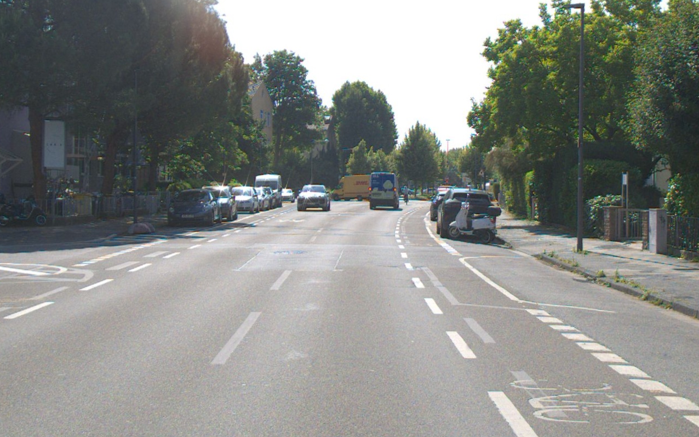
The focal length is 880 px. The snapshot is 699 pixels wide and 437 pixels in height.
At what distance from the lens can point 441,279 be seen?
14959 mm

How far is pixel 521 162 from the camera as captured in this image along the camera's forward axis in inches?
1854

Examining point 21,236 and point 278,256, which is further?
point 21,236

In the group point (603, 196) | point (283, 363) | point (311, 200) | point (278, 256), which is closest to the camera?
point (283, 363)

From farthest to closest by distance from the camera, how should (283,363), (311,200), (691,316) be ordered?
(311,200)
(691,316)
(283,363)

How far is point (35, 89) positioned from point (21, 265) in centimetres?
1438

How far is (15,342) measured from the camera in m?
8.45

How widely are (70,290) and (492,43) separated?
96.0ft

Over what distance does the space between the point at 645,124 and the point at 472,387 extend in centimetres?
1592

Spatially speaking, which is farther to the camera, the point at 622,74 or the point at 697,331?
the point at 622,74

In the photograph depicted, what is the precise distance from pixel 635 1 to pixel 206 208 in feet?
61.3

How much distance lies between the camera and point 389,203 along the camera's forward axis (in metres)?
64.8

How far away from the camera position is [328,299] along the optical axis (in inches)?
473

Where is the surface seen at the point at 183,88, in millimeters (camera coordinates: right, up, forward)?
(-7033, 5251, 37561)

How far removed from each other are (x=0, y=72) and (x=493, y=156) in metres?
26.9

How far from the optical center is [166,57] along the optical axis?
3576cm

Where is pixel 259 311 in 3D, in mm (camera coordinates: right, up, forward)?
(-1083, -1066, 10763)

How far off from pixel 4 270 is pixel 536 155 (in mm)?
27472

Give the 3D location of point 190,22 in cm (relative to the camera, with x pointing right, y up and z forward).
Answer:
(-625, 737, 3478)

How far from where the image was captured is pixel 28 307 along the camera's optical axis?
35.7 ft

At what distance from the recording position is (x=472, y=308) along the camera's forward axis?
11.3 meters

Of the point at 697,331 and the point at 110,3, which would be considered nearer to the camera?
the point at 697,331

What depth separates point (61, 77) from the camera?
32166 mm
